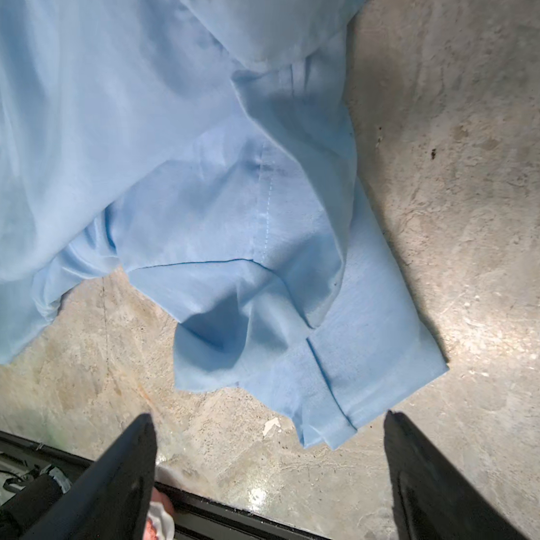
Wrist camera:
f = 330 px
Q1. Teleop check: in the wrist view, should I jog up or down to line up with the fabric located at (127, 95), and how far (inches)? Just the number. Count up as positive.
A1. 3.0

Q2. side-to-side offset of the fabric located at (127, 95) from fingertips
[inches] Just the number. Positive means left.
A2. 2.8

Q3. By how much should the gripper move forward to bring its tips level with the fabric located at (127, 95) (inches)? Just the number.
A3. 4.9

